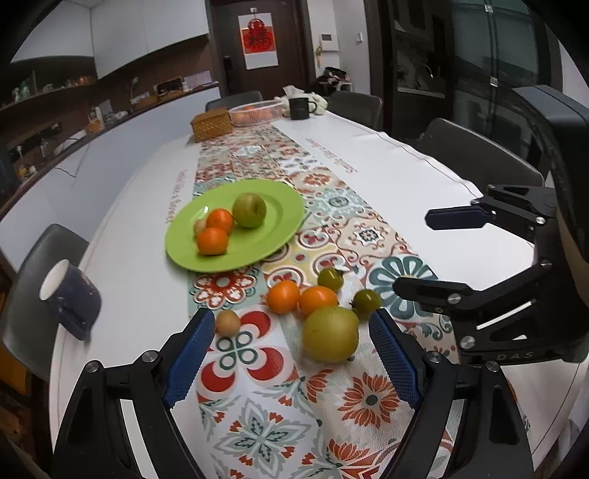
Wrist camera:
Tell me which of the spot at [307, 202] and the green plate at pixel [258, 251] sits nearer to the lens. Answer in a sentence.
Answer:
It looks like the green plate at pixel [258, 251] is nearer.
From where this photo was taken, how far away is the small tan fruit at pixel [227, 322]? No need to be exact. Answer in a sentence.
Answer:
Its depth is about 203mm.
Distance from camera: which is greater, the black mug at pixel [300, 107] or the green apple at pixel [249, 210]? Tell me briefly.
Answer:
the black mug
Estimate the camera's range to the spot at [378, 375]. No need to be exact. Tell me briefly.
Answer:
About 169mm from the camera.
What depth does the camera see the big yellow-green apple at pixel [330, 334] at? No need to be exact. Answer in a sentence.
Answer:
I'd estimate 163mm.
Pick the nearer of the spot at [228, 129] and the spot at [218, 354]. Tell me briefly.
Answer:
The spot at [218, 354], by the look of it.
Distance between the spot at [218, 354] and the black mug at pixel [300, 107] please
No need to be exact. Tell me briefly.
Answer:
Close to 923mm.
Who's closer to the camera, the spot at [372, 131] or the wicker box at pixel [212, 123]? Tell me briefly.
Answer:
the spot at [372, 131]
